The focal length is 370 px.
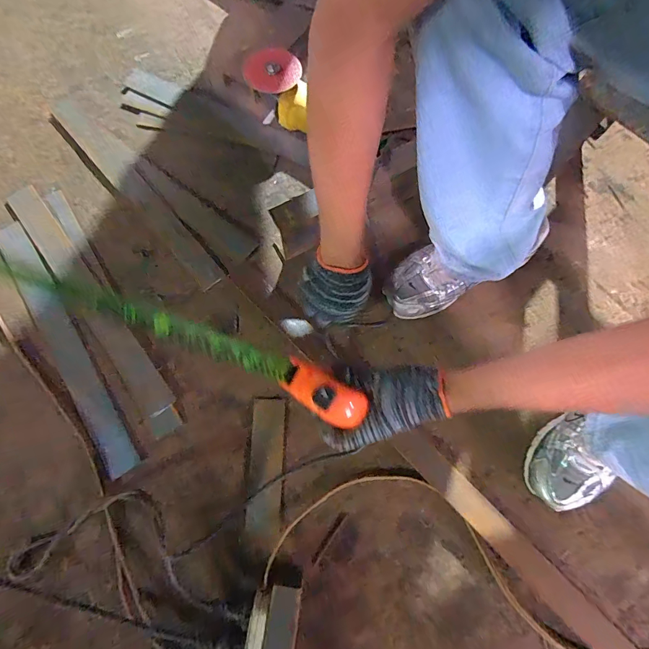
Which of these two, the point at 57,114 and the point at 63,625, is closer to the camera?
the point at 63,625

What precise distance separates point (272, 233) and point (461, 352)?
0.383 m

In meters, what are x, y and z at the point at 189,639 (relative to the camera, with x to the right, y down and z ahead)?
(-0.169, 0.394, 0.462)

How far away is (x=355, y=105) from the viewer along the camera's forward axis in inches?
11.58

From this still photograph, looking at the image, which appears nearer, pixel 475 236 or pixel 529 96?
pixel 529 96

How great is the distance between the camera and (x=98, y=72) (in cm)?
72.7

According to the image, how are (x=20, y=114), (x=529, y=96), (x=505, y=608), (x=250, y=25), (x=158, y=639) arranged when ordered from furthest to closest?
(x=250, y=25) > (x=20, y=114) > (x=505, y=608) > (x=158, y=639) > (x=529, y=96)

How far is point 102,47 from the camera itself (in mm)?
760

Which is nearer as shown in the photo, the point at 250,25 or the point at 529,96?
the point at 529,96

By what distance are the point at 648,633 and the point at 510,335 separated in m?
0.439

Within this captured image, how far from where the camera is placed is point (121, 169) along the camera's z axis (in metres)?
0.681

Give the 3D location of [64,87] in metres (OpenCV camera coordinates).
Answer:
(-0.504, -0.458, 0.716)

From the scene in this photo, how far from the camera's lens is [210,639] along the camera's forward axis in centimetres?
46.3

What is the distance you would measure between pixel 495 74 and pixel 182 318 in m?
0.512

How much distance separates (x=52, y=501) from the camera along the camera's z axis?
520 millimetres

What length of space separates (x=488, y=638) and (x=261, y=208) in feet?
2.428

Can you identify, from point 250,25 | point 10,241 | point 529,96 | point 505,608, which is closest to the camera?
point 529,96

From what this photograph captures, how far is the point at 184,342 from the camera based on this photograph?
0.586m

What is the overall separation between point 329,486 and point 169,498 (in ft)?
0.756

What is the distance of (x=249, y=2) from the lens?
0.798 m

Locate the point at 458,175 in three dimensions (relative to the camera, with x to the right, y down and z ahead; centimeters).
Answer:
(14.1, -15.7, 38.9)

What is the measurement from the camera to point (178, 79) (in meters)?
0.746

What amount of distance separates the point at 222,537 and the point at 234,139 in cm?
66.5
